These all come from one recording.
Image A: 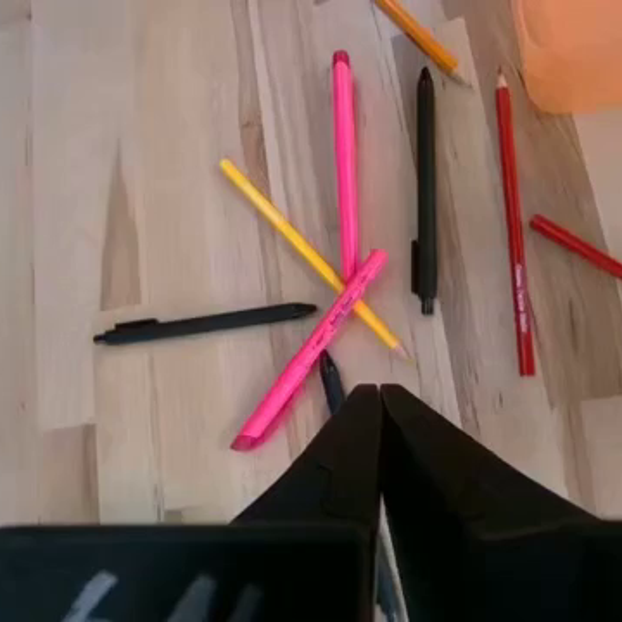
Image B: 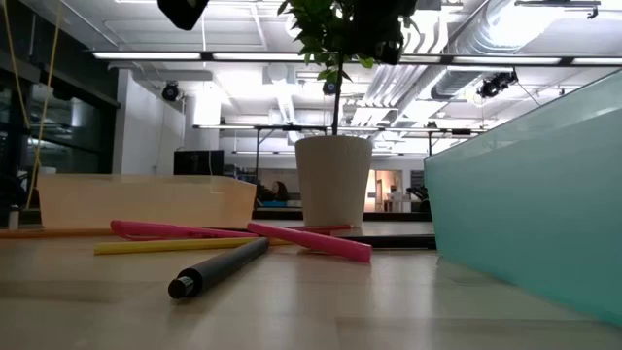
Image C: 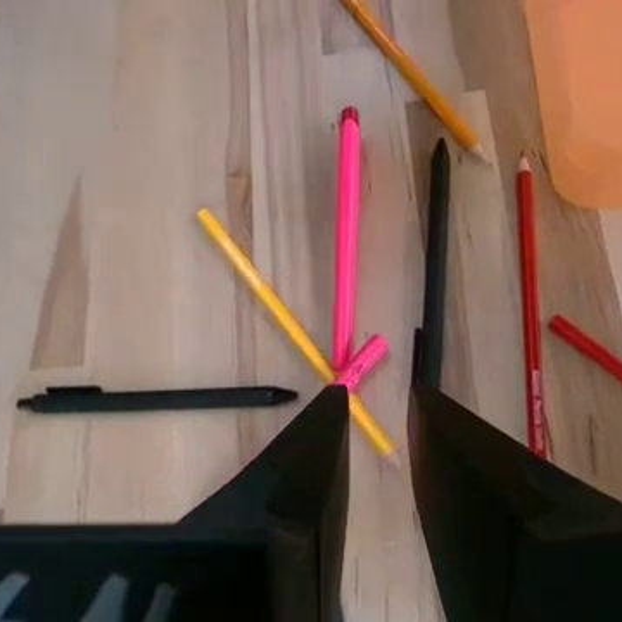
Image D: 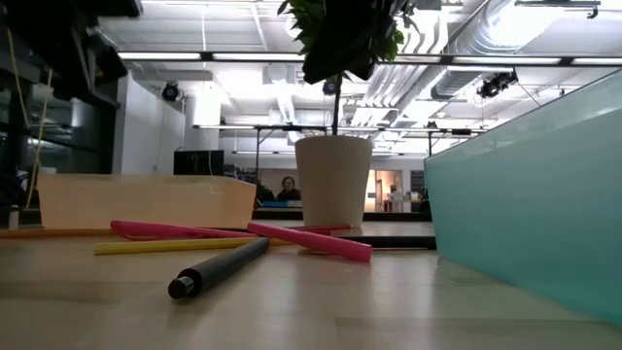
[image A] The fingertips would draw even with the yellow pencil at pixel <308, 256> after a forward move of 22.1 cm.
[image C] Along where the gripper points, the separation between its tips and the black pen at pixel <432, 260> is 17.7 cm.
